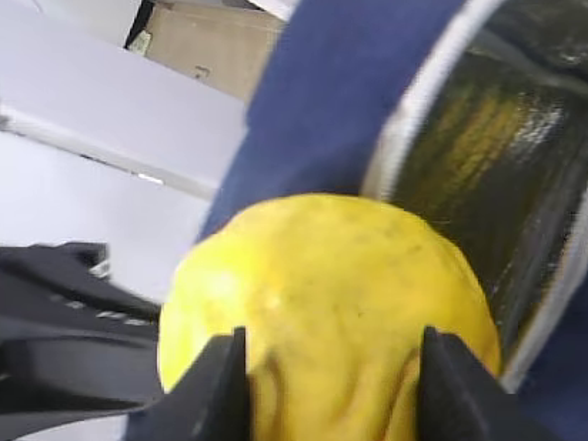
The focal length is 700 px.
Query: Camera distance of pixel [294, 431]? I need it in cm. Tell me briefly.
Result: Pixel [294, 431] is at a depth of 10.5 cm.
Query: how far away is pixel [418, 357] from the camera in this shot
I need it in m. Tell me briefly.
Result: The range from the camera to pixel [418, 357] is 0.114 m.
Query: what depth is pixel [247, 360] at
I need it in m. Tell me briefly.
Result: From where the picture was taken, pixel [247, 360] is about 0.113 m away.
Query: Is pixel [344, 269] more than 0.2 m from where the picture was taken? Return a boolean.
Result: false
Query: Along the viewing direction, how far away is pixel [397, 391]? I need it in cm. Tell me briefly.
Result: In camera coordinates, pixel [397, 391] has a depth of 11.0 cm.
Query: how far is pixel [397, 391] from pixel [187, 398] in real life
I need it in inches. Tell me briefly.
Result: Between pixel [187, 398] and pixel [397, 391], the distance is 1.4 in.
